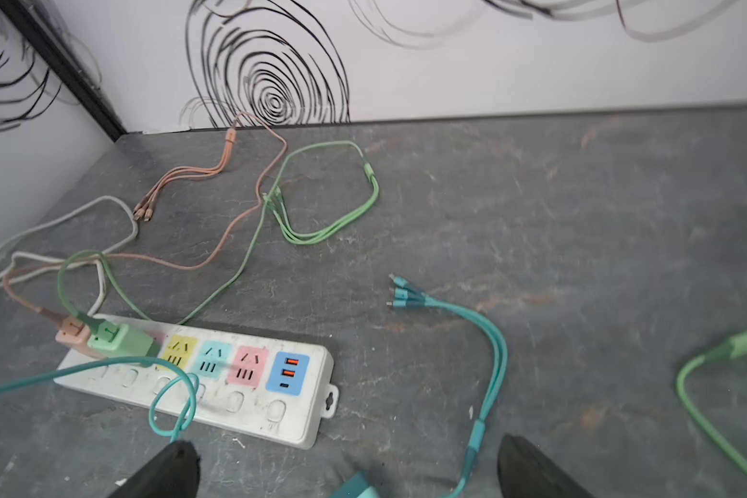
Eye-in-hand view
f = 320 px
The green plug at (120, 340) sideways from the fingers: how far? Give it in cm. left by 20.4
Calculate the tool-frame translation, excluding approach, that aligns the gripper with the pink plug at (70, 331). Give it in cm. left by 25.7 / down by 9.7
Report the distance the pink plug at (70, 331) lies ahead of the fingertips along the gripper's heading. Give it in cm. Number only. 18.8
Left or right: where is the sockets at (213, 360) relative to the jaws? left
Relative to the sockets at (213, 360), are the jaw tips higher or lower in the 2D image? lower
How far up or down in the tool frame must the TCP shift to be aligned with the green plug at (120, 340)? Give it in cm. down by 9.9
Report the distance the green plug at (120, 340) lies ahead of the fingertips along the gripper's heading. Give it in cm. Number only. 17.8
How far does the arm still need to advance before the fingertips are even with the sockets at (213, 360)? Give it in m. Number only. 0.183
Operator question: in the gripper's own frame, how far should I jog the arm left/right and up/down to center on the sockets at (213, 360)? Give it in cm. left by 12.6 / down by 12.7
